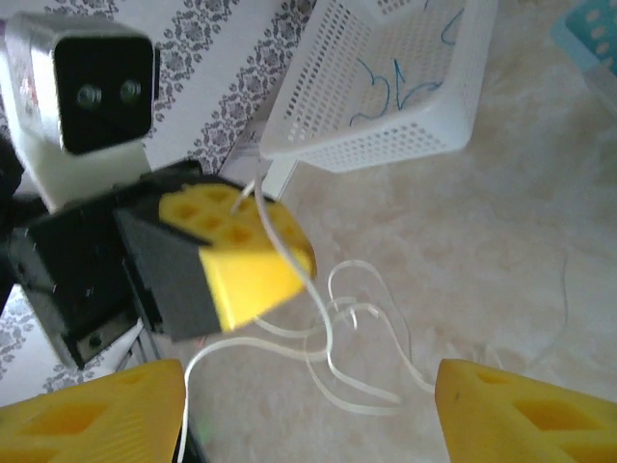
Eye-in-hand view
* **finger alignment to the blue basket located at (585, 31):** 205 millimetres right, 87 millimetres up
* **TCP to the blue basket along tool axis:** 246 millimetres
